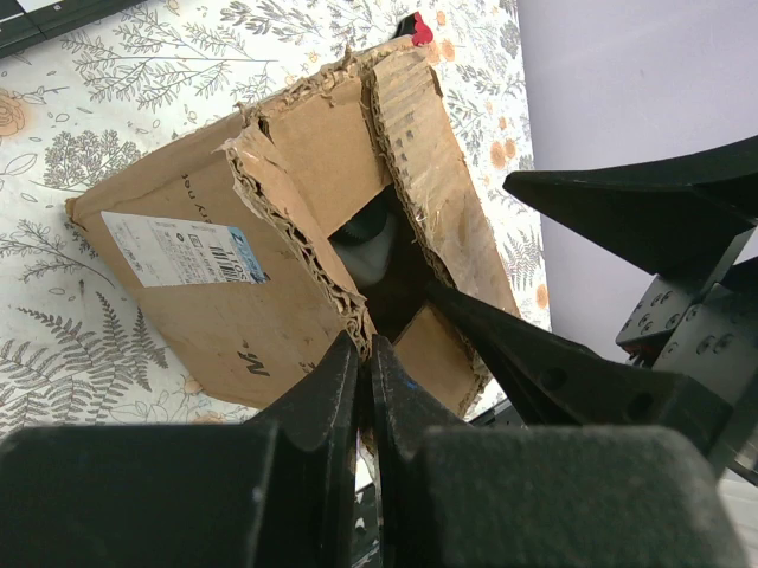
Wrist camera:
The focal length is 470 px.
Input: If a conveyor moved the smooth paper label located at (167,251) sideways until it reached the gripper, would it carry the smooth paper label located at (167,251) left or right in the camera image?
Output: right
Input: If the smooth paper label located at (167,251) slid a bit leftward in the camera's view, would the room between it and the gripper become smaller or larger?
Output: larger
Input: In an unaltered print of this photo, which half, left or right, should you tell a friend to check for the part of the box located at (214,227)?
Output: left
